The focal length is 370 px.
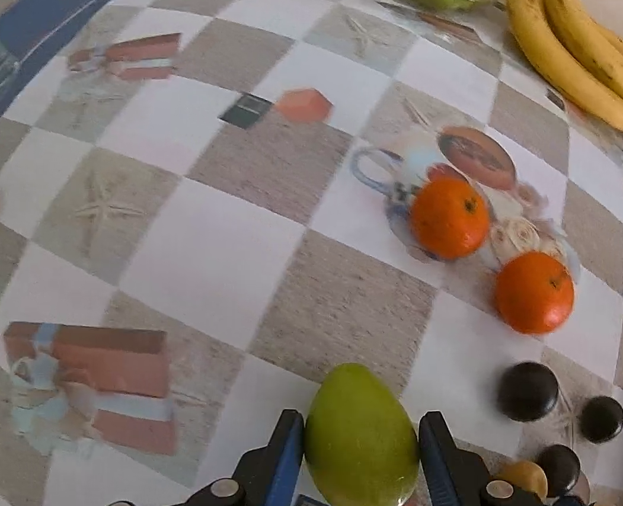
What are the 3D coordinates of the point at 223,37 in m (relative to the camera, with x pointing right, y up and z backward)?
(-0.063, 0.150, -0.213)

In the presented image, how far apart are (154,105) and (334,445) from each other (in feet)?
0.649

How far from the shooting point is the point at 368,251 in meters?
0.166

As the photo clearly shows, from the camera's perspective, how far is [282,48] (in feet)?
0.700

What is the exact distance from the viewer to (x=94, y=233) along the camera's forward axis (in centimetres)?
15.6

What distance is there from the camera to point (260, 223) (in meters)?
0.165

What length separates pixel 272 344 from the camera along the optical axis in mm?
145

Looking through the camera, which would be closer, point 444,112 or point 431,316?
point 431,316

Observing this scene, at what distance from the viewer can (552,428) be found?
0.141 m

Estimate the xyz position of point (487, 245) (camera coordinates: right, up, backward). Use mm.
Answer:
(91, 7, -176)

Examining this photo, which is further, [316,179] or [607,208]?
[607,208]

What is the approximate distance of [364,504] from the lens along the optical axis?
9.5 cm

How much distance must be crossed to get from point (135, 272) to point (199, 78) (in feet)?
0.407

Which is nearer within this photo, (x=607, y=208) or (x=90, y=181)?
(x=90, y=181)

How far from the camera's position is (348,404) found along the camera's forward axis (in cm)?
10.7

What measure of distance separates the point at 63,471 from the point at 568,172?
34.2cm

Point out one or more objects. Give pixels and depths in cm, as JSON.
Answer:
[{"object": "table", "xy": [232, 237], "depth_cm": 16.1}]

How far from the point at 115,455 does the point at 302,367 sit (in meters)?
0.090
